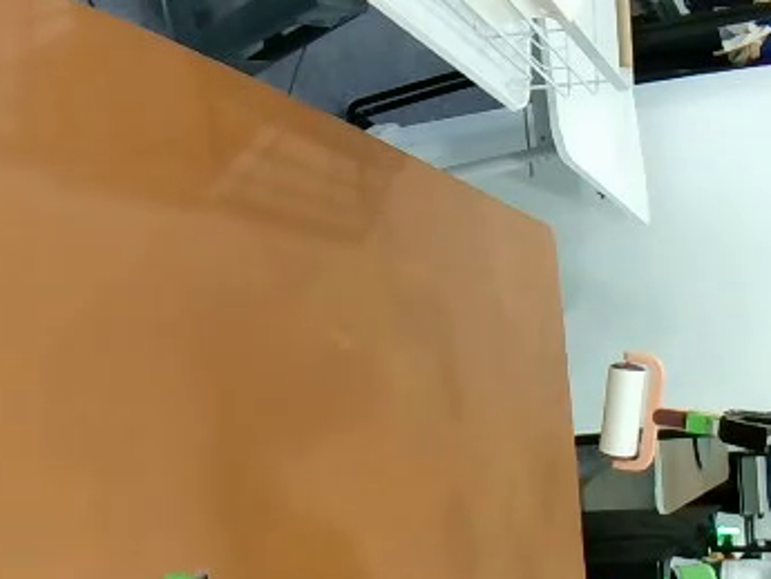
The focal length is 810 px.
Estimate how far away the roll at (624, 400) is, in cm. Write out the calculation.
Real size ≈ 11.0 cm
Edges: (617, 457), (630, 362)
Size in the image = √((630 - 617)² + (457 - 362)²) = 96 px
Depth = focal length · real size / size in the image = 810 · 11.0 / 96 = 92.8 cm
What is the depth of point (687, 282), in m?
2.085
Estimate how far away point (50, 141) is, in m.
0.463
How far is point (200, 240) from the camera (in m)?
0.579
